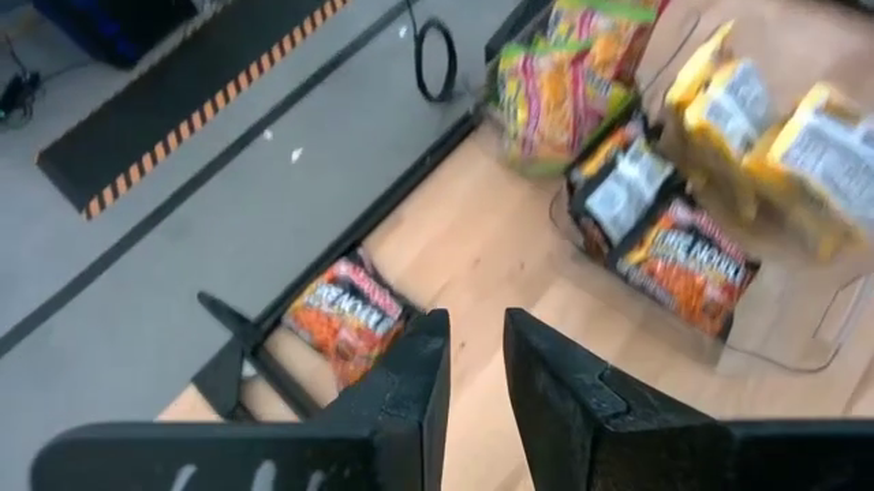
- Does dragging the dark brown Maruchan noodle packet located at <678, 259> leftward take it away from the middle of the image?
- No
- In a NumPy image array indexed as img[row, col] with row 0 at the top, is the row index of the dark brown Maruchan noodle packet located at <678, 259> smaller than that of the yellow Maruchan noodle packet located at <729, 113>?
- No
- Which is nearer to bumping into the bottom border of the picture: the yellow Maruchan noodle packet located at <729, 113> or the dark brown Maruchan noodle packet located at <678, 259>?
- The dark brown Maruchan noodle packet
